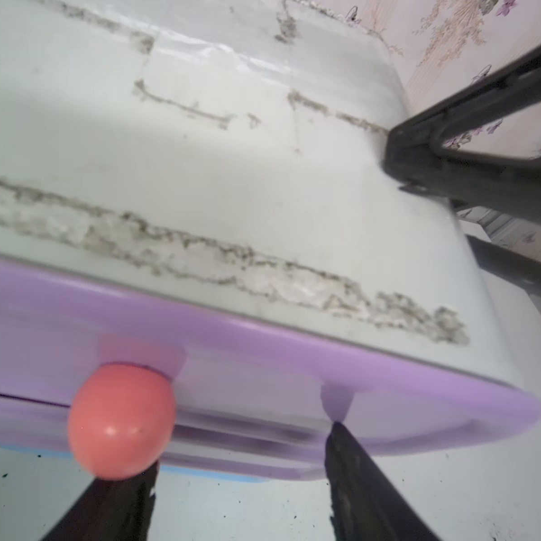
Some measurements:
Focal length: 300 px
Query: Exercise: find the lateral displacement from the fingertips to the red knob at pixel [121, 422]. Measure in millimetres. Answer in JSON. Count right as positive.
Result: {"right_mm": -25}
